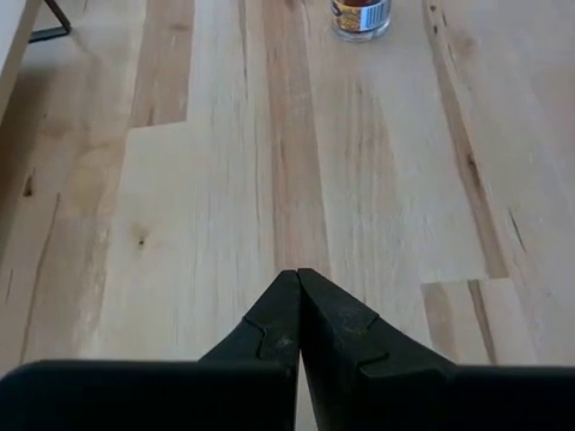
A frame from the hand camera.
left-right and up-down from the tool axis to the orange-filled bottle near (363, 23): right: 2 inches, up: 4 inches
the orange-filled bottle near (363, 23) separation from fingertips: 9 inches
